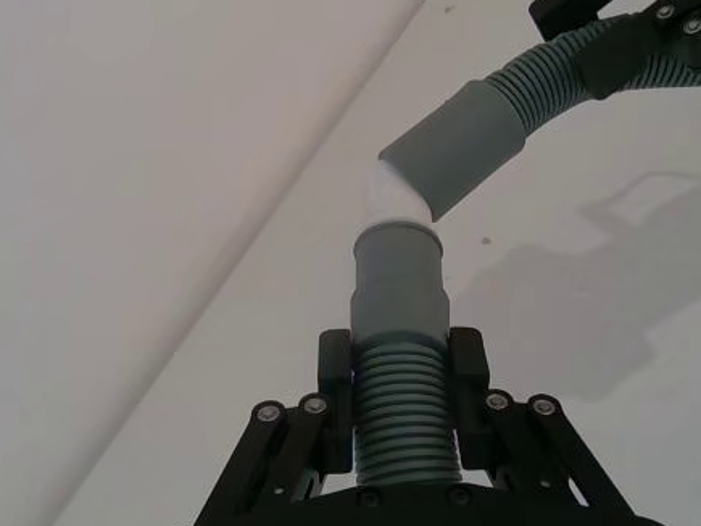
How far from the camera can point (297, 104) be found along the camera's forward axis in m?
0.456

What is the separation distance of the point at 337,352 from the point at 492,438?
40mm

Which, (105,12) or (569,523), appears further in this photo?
(105,12)

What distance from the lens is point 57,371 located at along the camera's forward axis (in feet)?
1.076

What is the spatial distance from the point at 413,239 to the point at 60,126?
0.760 feet

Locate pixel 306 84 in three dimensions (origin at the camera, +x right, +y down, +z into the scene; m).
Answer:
(-0.031, -0.128, 0.463)

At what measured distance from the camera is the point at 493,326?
271 mm

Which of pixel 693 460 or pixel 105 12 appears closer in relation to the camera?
pixel 693 460

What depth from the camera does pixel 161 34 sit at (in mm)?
357

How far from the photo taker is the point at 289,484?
0.369 ft

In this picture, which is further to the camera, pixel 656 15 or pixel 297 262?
pixel 297 262

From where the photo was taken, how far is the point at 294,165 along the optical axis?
1.418 ft

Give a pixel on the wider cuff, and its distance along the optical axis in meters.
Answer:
(460, 147), 0.168 meters

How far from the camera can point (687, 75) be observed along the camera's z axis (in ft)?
0.527

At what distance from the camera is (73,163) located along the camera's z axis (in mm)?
324

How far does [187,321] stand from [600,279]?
0.747 ft

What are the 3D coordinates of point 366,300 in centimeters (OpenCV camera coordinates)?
(0.4, 0.9, 14.9)
